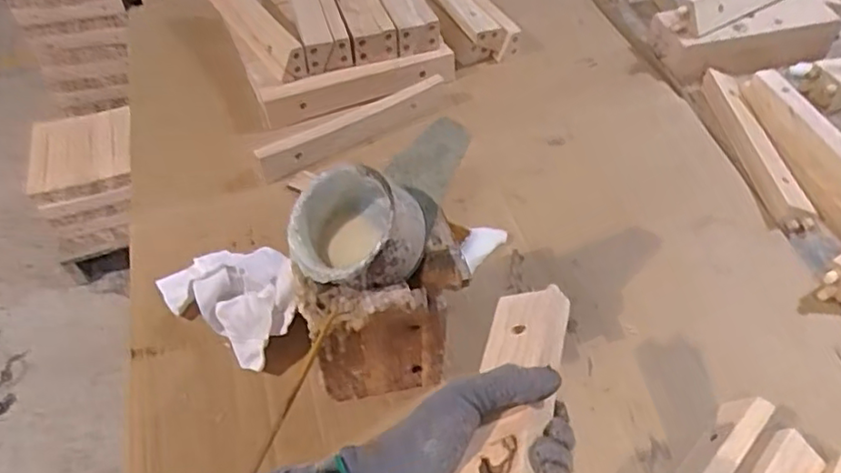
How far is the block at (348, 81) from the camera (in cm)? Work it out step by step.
Edge pixels: (247, 77), (455, 72)
Actual span ≈ 25.8 cm
Span in pixels = √((455 − 247)² + (77 − 72)²) = 208 px
Focal length ≈ 640 px
Depth = focal length × actual span ÷ span in pixels = 640 × 25.8 ÷ 208 = 79.4 cm
